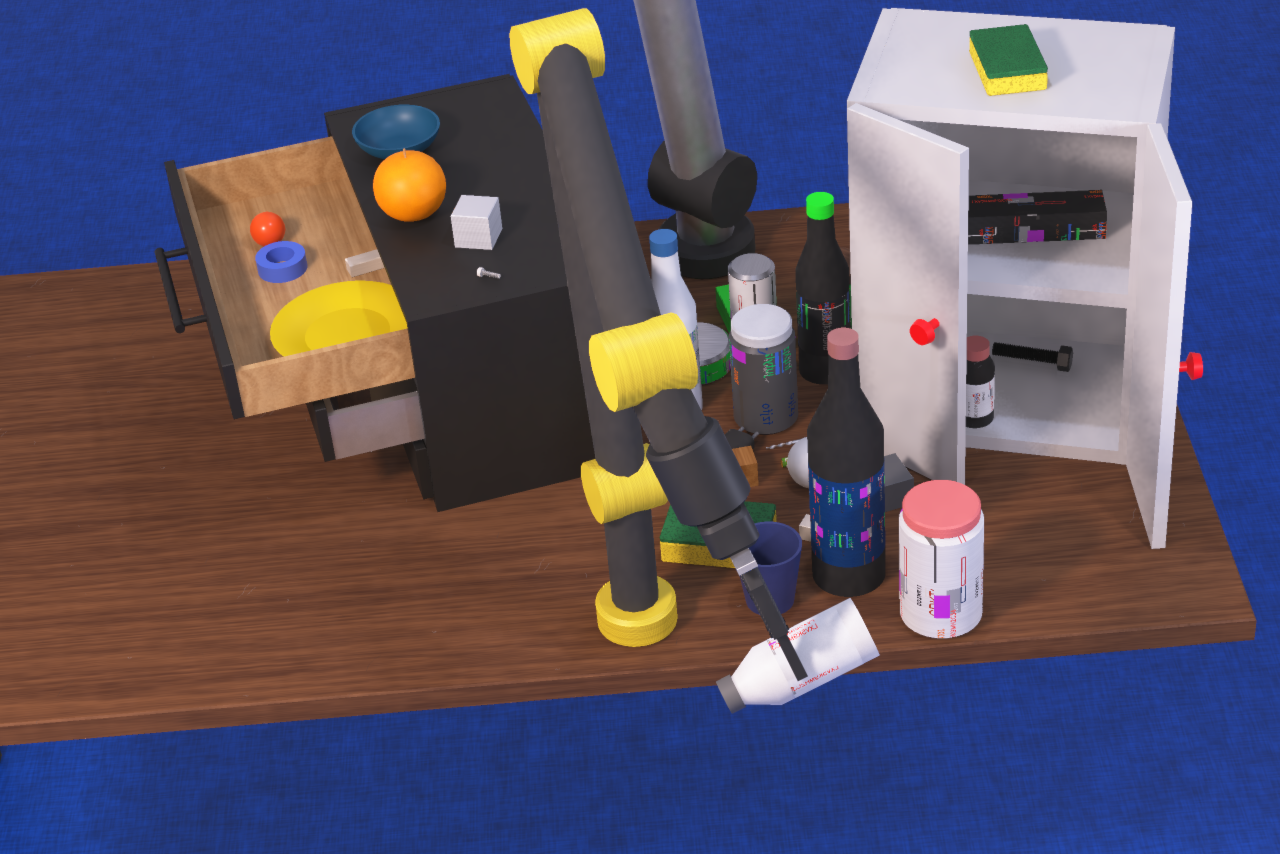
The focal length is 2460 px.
Q1. Need depth of the bowl at (396, 130) from the camera.
(A) 1.44 m
(B) 0.74 m
(C) 2.81 m
A1. C

Q2. In this photo, does the sponge at (1008, 60) lie less than 1.8 m from the point the shot was taken from?
(A) No
(B) Yes
A2. A

Q3. How much is the distance from the cube at (476, 222) to the jar at (763, 369)?
(A) 0.35 m
(B) 1.53 m
(C) 0.17 m
(D) 0.74 m
A3. A

Q4. Give me the direct distance from the sponge at (1008, 60) to the bowl at (396, 130).
(A) 1.50 m
(B) 0.74 m
A4. B

Q5. Who's closer to the camera, the spot at pixel (861, 803) or the jar at (763, 369)?
(A) the spot at pixel (861, 803)
(B) the jar at (763, 369)
A5. B

Q6. Of the cube at (476, 222) and the spot at pixel (273, 798), which lies nearer to the camera?
(A) the spot at pixel (273, 798)
(B) the cube at (476, 222)
A6. B

Q7. Is the spot at pixel (798, 252) less than 2 m from the camera?
(A) Yes
(B) No
A7. B

